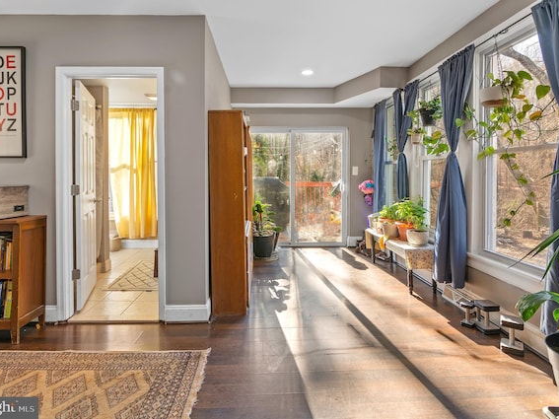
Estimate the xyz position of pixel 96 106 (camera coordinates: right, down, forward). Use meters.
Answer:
(-2.20, -1.23, 4.73)

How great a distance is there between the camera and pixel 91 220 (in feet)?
12.9

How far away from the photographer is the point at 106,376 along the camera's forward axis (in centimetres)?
229

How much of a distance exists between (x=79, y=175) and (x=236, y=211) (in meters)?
1.38

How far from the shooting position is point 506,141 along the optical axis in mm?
3105

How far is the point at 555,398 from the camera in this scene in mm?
2023

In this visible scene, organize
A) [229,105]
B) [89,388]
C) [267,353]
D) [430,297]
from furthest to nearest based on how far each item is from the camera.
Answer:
[229,105]
[430,297]
[267,353]
[89,388]

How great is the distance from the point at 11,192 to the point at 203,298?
165cm

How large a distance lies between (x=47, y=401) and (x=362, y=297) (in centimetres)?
268

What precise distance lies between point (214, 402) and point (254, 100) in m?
4.93

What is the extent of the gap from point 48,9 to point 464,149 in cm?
365

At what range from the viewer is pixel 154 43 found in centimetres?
316

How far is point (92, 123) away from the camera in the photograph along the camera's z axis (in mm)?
3974

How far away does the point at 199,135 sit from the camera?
3.17 meters

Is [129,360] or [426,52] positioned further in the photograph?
[426,52]

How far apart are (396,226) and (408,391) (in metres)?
2.72

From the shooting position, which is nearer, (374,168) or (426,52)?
(426,52)

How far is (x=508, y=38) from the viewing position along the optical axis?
3019 mm

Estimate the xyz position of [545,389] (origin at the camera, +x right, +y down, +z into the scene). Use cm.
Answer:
(146, 99, 212)

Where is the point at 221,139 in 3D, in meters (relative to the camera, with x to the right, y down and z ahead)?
(-0.49, -0.59, 3.31)

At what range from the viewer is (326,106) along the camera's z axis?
635 cm

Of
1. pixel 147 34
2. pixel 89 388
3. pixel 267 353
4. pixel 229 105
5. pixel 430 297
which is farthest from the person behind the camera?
pixel 229 105

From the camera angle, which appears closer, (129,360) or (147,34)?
(129,360)
